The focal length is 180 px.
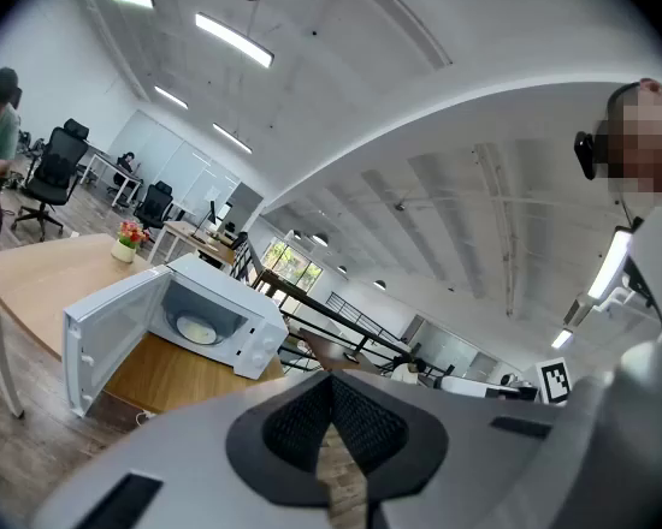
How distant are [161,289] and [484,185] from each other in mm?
3384

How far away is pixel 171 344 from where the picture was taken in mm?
452

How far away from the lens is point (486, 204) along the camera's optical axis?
2.315 metres

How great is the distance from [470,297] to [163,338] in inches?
272.66

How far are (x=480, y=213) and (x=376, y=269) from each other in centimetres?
474.4

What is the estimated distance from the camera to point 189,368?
0.426m

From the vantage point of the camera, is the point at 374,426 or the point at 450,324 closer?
the point at 374,426

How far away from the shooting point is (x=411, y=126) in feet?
2.614

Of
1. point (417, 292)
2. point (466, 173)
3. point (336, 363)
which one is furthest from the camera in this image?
point (417, 292)

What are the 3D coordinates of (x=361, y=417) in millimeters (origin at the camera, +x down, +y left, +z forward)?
(74, -16, 71)

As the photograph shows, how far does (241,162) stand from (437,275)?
267.44 inches

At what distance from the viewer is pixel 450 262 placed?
4410 mm

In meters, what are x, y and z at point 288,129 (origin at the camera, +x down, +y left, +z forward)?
(-2.965, 0.900, 3.441)

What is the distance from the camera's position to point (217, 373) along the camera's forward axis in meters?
0.491

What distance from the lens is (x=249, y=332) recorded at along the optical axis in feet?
1.854

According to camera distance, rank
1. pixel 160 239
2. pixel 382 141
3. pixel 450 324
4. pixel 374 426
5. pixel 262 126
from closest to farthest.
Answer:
pixel 374 426 → pixel 382 141 → pixel 160 239 → pixel 262 126 → pixel 450 324

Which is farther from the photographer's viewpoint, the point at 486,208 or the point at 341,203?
the point at 341,203

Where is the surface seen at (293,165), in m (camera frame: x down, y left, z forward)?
(-2.766, 1.027, 4.686)

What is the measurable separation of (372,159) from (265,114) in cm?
370.6

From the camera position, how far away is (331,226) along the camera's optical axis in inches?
258.06

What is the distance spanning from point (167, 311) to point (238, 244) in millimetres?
2727

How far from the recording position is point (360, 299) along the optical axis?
267.58 inches
